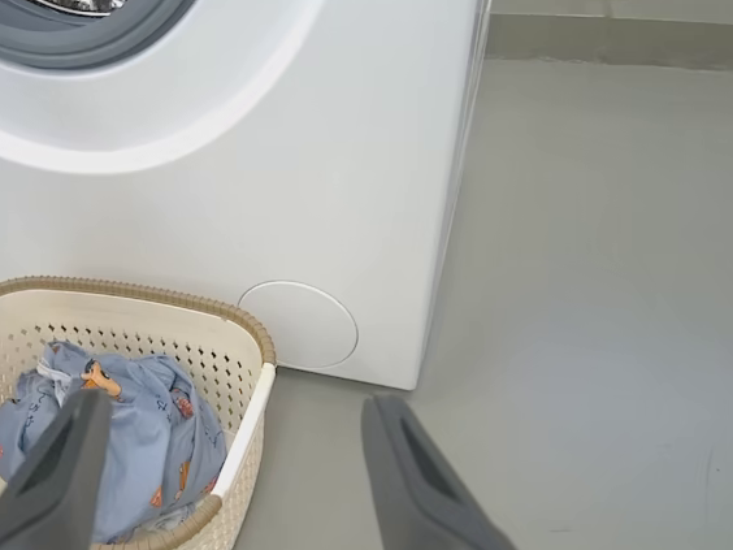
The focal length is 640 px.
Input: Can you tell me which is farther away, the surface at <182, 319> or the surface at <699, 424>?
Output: the surface at <699, 424>
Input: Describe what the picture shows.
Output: A gripper is held above a basket of patterned fabric next to a white front-loading appliance on a smooth grey floor.
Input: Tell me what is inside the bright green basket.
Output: The basket is cream, not green; it holds blue patterned fabric.
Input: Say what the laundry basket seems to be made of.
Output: Plastic, with a tan woven-look rim.
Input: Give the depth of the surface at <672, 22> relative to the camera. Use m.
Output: roughly 1.043 m
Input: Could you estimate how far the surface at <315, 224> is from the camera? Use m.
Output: roughly 0.461 m
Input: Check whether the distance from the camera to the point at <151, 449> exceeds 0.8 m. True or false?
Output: false
